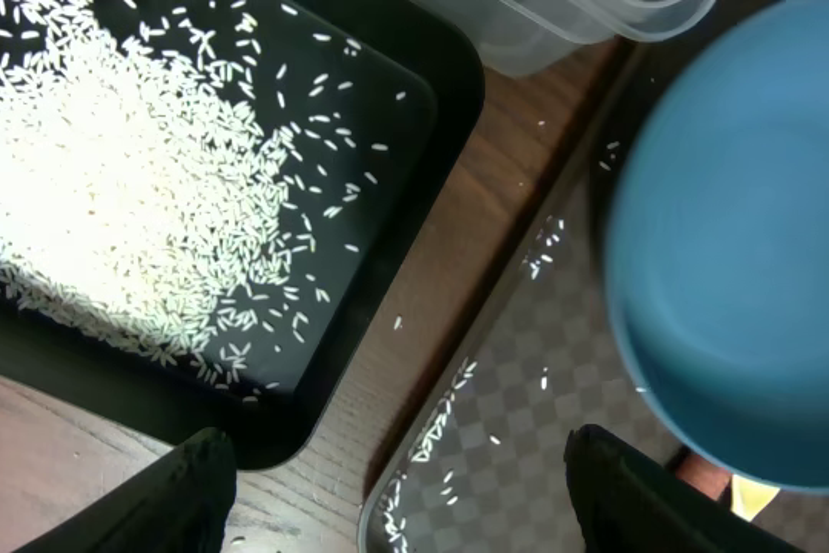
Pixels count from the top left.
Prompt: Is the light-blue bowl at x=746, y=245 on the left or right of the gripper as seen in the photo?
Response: For the light-blue bowl at x=746, y=245, it's right.

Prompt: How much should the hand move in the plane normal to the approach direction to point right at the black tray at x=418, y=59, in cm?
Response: Move the gripper 0.9 cm right and 6.3 cm up.

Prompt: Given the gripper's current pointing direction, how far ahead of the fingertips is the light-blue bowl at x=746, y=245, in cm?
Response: 15.2 cm in the pointing direction.

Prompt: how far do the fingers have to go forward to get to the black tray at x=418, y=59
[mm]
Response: Roughly 155 mm ahead of the tips.

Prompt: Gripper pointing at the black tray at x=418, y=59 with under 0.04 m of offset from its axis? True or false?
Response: false

